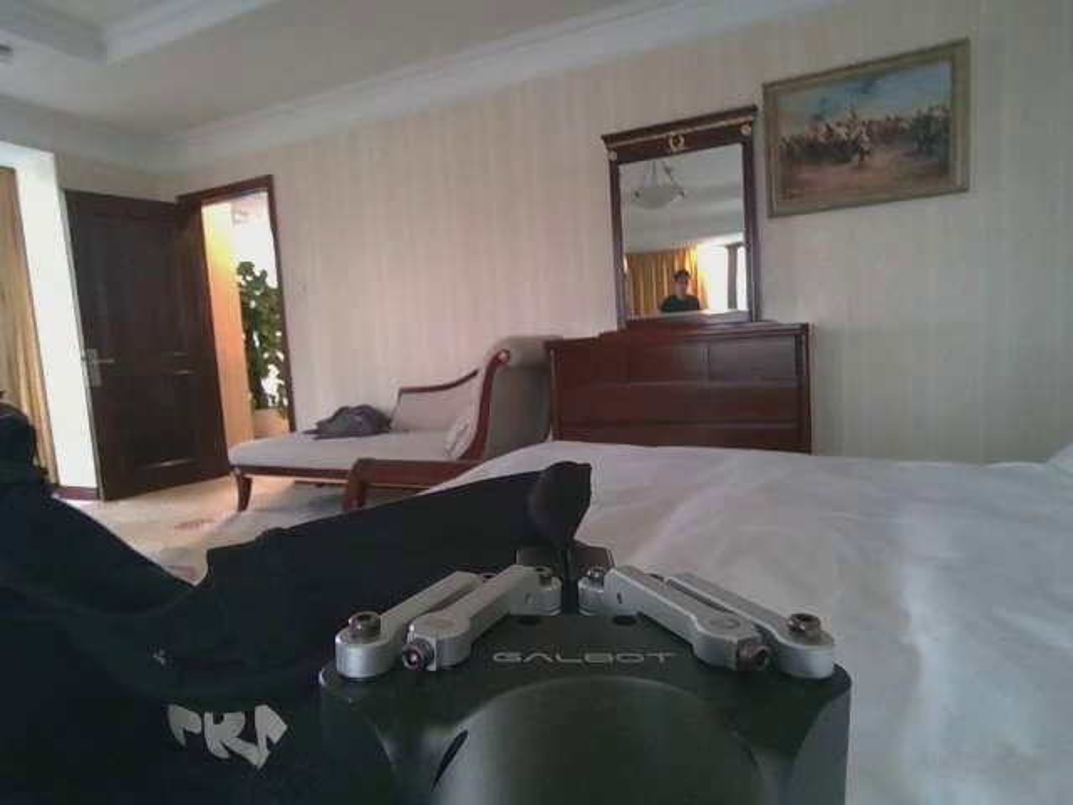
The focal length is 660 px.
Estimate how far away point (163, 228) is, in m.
4.574
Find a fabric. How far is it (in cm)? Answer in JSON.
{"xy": [933, 569], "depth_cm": 62.8}
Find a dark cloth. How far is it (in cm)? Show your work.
Pixel: (356, 420)
Edges: (315, 425), (388, 418)
Apparent size = sqrt((388 - 315)^2 + (425 - 418)^2) = 73 px
Real size ≈ 45.7 cm
Distance = focal length * real size / apparent size = 660 * 45.7 / 73 = 413.2 cm
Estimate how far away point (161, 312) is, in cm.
455.1
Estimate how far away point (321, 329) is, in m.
4.329
